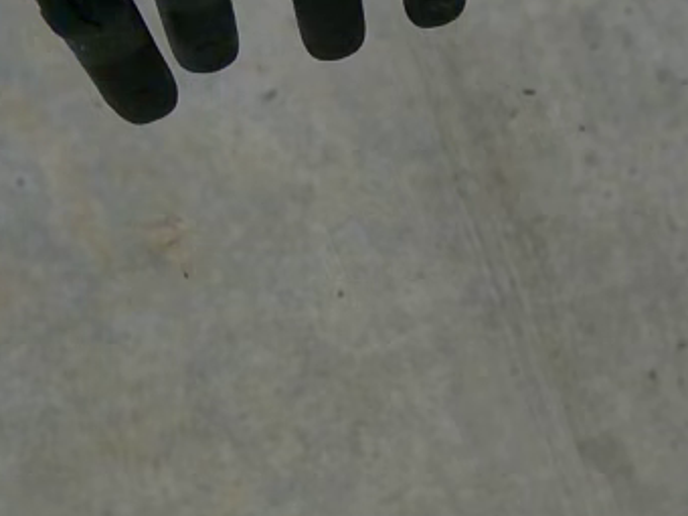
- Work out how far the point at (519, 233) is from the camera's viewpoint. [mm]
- about 665 millimeters
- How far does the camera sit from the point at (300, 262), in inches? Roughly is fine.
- about 26 inches
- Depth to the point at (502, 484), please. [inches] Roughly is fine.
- about 26 inches
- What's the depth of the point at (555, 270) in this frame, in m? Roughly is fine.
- about 0.67 meters
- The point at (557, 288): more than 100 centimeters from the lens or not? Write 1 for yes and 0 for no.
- 0
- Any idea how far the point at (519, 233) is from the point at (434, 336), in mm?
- about 114 millimeters
